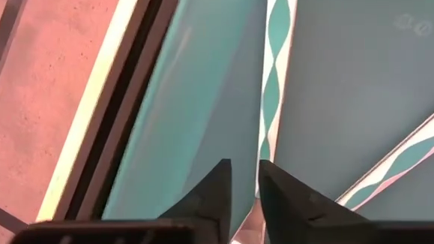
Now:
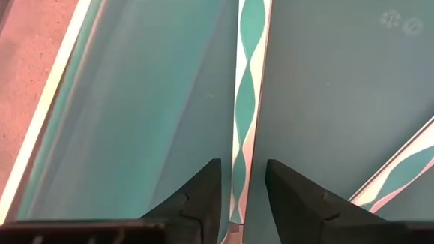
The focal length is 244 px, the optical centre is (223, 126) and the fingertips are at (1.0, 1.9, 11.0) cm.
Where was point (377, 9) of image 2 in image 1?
[392, 14]
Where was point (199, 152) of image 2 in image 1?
[228, 140]
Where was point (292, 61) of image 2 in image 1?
[313, 61]
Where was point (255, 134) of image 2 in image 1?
[279, 123]
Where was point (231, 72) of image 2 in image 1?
[259, 70]
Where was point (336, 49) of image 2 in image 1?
[353, 50]
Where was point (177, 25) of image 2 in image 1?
[212, 32]
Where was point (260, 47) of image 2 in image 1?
[285, 48]
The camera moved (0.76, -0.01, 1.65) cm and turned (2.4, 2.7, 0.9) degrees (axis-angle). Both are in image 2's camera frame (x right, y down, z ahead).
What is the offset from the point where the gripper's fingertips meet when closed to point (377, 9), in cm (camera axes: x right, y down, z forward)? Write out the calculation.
Match in image 1: (392, 14)
Lens distortion: small
Without the rotation = (392, 14) rotated by (-2.4, -2.7, -0.9) degrees = (371, 27)
Disparity in y = 27 − 9 = 18 px
Pixels from centre = 27 − 126 = -99 px
Depth = (focal length × move down − pixels from centre × move ahead) / disparity = (244 × (-0.01) − (-99) × 1.65) / 18 = (-2.44 − (-163.35)) / 18 = 160.91 / 18 = 8.9 cm
Right of the camera = (x − centre x) × depth / focal length = (377 − 223) × 8.9 / 244 = 5.6 cm
Down from the camera = (y − centre y) × depth / focal length = (9 − 126) × 8.9 / 244 = -4.3 cm
Offset = (right, down, depth) − fingertips = (5.6, -4.3, 8.9) − (1.0, 1.9, 11.0) = (4.6, -6.2, -2.1) cm
Between the fingers? no
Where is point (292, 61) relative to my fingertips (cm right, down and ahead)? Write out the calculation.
Match in image 1: (313, 61)
Lens distortion: small
Without the rotation = (313, 61) rotated by (-2.4, -2.7, -0.9) degrees = (298, 71)
Disparity in y = 71 − 61 = 10 px
Pixels from centre = 71 − 126 = -55 px
Depth = (focal length × move down − pixels from centre × move ahead) / disparity = (244 × (-0.01) − (-55) × 1.65) / 10 = (-2.44 − (-90.75)) / 10 = 88.31 / 10 = 8.8 cm
Right of the camera = (x − centre x) × depth / focal length = (292 − 223) × 8.8 / 244 = 2.5 cm
Down from the camera = (y − centre y) × depth / focal length = (61 − 126) × 8.8 / 244 = -2.3 cm
Offset = (right, down, depth) − fingertips = (2.5, -2.3, 8.8) − (1.0, 1.9, 11.0) = (1.5, -4.2, -2.2) cm
Between the fingers? no
